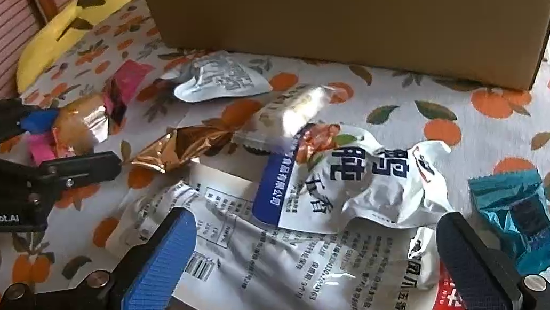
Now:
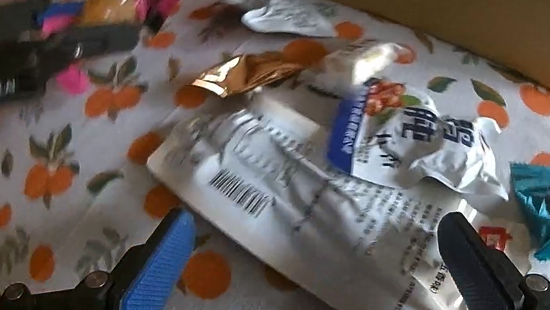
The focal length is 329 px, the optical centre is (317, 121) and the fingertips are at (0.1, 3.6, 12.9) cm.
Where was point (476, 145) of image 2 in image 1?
[413, 173]
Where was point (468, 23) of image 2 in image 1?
[405, 43]
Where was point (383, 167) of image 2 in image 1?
[314, 214]
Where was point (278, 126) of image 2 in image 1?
[214, 191]
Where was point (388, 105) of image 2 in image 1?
[319, 149]
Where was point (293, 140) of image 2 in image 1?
[226, 202]
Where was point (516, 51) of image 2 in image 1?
[459, 59]
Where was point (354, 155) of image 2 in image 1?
[283, 207]
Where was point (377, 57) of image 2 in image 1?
[306, 104]
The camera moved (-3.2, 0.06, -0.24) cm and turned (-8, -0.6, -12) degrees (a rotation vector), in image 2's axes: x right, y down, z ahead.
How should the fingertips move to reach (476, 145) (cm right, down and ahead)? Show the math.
In image 1: (413, 173)
Lens distortion: too large to triangulate
Depth by eye ≈ 13.7 cm
Right of the camera ≈ 7.2 cm
Down from the camera ≈ 1.1 cm
From the fingertips = (right, down, depth) - fingertips = (7.2, 1.1, 13.7) - (0.1, 3.6, 12.9) = (7.1, -2.5, 0.8) cm
Between the fingers? no
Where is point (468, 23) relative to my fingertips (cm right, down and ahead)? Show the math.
In image 1: (405, 43)
Lens distortion: too large to triangulate
Depth by eye ≈ 18.7 cm
Right of the camera ≈ 9.6 cm
Down from the camera ≈ -6.2 cm
From the fingertips = (right, down, depth) - fingertips = (9.6, -6.2, 18.7) - (0.1, 3.6, 12.9) = (9.5, -9.8, 5.8) cm
Between the fingers? no
